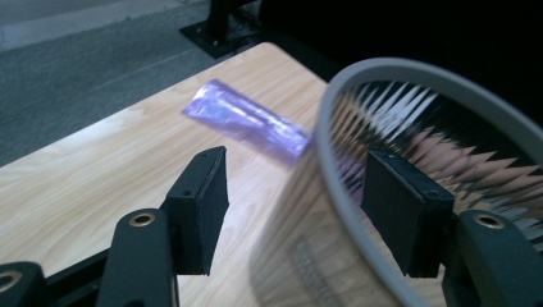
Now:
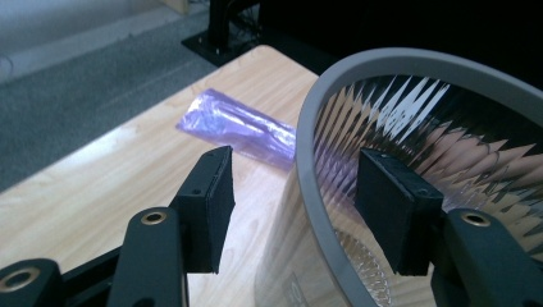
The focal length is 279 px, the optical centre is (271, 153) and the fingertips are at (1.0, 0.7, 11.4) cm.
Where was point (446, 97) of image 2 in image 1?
[433, 104]
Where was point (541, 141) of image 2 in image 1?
[502, 149]
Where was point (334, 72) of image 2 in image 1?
[345, 75]
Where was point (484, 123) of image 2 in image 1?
[460, 129]
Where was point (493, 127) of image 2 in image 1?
[467, 133]
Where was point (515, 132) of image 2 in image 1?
[484, 140]
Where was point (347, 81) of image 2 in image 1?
[353, 84]
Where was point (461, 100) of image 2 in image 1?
[445, 107]
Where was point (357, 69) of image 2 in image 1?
[363, 74]
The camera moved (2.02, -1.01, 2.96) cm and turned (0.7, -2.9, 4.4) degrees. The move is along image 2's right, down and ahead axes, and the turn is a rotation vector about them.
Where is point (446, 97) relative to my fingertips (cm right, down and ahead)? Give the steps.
Match in image 1: (433, 104)
Lens distortion: small
Corrected for the turn = (433, 104) rotated by (-0.7, 2.9, -4.4) degrees = (448, 93)
Shift in y = 93 − 97 = -4 px, too small to triangulate
Depth by eye ≈ 20.5 cm
Right of the camera ≈ 13.0 cm
Down from the camera ≈ -4.2 cm
Offset = (right, down, depth) − fingertips = (13.0, -4.2, 20.5) − (1.0, 0.7, 11.4) = (12.0, -4.9, 9.1) cm
If I closed now, would that point be between the fingertips? no
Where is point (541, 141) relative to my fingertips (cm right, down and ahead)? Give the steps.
Match in image 1: (502, 149)
Lens distortion: small, but there's too little parallax to triangulate reliably
Depth by eye ≈ 18.2 cm
Right of the camera ≈ 17.8 cm
Down from the camera ≈ -0.8 cm
Offset = (right, down, depth) − fingertips = (17.8, -0.8, 18.2) − (1.0, 0.7, 11.4) = (16.8, -1.5, 6.8) cm
If I closed now, would that point be between the fingertips? no
